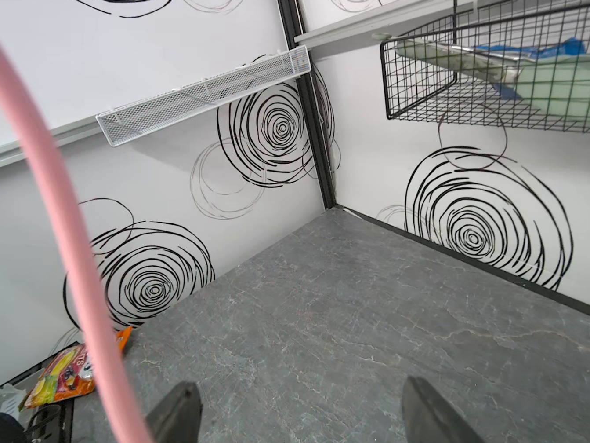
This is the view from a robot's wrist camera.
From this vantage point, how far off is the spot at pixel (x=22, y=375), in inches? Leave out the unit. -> 24.7
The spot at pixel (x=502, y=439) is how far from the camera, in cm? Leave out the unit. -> 32.5
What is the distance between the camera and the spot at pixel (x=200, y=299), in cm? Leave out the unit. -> 68.3
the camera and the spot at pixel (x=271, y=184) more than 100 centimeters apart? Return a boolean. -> false
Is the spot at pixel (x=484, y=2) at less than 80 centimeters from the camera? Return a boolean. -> true
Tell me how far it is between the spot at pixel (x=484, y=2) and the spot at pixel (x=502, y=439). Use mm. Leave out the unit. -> 495
